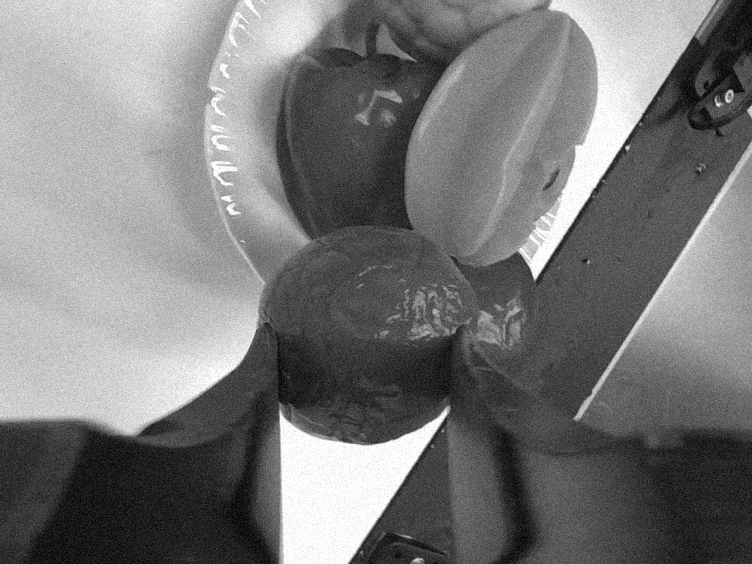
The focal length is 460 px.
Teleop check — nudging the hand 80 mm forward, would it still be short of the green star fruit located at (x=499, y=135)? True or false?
false
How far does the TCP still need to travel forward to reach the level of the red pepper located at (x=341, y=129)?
~75 mm
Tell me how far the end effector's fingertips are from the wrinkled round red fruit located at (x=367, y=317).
~29 mm
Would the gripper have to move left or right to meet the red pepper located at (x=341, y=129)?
left
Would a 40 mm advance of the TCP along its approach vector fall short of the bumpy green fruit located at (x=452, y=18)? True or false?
true
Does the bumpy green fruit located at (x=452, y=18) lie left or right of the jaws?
right
